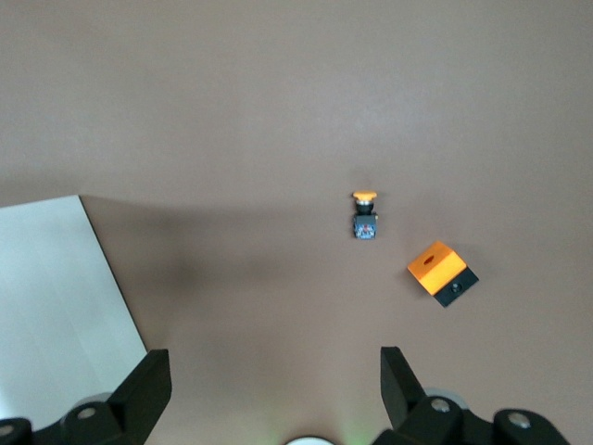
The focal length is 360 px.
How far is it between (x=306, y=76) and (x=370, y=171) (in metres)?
0.187

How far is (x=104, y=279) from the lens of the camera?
0.620 meters

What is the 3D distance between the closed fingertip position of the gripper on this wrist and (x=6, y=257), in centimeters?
46.0

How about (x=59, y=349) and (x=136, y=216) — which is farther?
(x=136, y=216)

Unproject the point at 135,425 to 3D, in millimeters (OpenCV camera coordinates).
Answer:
(-56, 70, 122)

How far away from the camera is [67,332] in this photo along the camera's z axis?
1.658 feet

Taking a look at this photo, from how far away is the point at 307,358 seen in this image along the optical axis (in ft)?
2.221

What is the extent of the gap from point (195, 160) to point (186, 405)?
1.575 ft

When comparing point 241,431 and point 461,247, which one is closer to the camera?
point 461,247

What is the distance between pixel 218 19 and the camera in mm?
564

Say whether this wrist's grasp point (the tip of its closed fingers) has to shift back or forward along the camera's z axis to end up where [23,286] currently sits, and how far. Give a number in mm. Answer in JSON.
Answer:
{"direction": "forward", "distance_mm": 296}

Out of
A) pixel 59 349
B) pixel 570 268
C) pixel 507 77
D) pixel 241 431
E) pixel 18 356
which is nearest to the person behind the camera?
pixel 18 356

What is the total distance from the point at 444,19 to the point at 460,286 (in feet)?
1.367

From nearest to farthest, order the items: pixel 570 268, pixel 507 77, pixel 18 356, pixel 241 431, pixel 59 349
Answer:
1. pixel 18 356
2. pixel 59 349
3. pixel 507 77
4. pixel 570 268
5. pixel 241 431

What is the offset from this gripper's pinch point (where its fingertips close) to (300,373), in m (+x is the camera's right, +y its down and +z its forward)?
(0.014, 0.225, 0.520)

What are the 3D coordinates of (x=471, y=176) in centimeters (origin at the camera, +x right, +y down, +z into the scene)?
(28.9, -7.9, 59.8)

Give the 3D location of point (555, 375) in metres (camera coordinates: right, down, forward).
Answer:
(0.480, 0.284, 0.664)

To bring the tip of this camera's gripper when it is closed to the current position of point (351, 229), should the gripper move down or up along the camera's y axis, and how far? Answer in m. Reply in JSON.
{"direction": "up", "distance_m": 0.050}

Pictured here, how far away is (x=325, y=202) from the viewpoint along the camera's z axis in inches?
24.31

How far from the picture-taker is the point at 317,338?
0.668m

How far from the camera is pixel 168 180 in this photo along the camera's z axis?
24.33 inches

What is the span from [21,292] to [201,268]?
264 millimetres

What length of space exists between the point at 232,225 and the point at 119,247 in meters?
0.210

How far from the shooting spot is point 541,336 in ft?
2.131

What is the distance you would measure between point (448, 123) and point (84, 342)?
2.175 ft

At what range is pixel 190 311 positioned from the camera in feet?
2.182
